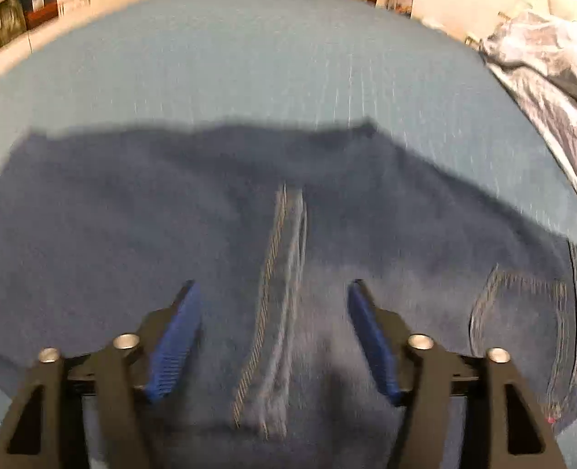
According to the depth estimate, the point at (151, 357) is 6.9 centimeters from the camera.
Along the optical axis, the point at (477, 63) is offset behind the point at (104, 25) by 32.1 centimeters.
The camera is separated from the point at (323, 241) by 18.3 centimeters.
